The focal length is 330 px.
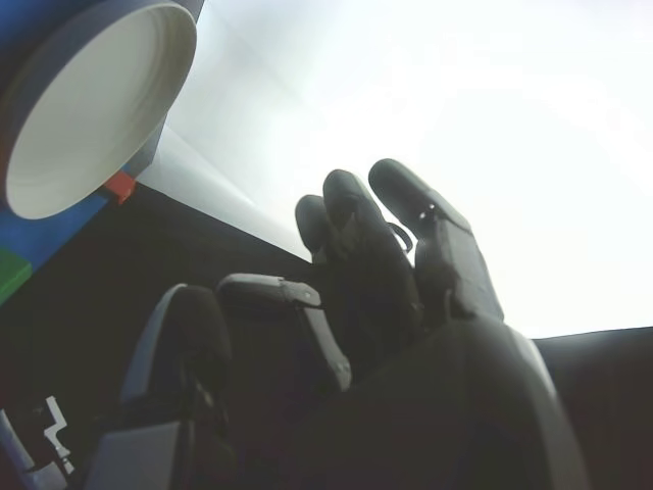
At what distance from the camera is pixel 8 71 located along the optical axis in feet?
0.561

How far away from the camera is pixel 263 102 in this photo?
436mm

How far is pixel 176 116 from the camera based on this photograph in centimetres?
45.8

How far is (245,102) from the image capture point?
438mm

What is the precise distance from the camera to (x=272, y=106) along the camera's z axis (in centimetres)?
43.8
